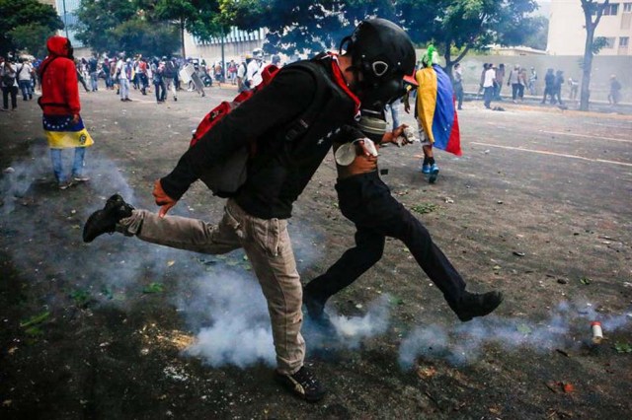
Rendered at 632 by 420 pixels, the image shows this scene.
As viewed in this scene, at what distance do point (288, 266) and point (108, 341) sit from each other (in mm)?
1423

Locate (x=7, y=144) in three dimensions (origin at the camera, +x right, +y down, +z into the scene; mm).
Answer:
(-5775, -1229, 9445)

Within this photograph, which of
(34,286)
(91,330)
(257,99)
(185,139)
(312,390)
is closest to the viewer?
(257,99)

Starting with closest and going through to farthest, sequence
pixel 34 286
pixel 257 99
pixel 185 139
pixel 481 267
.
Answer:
pixel 257 99 < pixel 34 286 < pixel 481 267 < pixel 185 139

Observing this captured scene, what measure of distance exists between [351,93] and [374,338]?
5.73 ft

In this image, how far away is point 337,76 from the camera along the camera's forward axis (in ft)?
6.83

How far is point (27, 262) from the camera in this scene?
13.7ft

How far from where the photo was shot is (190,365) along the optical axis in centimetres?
286

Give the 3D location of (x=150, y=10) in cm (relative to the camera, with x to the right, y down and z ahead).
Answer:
(-1492, -1804, 4553)

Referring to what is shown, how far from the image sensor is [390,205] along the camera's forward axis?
2.99 metres

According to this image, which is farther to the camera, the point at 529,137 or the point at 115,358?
the point at 529,137

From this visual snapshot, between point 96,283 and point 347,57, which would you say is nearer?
point 347,57

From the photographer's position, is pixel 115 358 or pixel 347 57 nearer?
pixel 347 57

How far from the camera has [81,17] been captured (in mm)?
54469

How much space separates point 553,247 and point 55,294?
14.8 feet

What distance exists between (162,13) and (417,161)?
28.9 m

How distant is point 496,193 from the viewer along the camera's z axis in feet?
23.2

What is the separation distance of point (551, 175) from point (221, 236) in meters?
7.15

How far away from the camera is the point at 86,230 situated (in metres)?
2.79

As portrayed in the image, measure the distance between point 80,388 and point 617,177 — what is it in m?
8.37

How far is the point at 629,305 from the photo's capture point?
12.7ft

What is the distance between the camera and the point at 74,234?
193 inches

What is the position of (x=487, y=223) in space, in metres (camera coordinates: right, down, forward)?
(1.96, 0.15, 5.79)
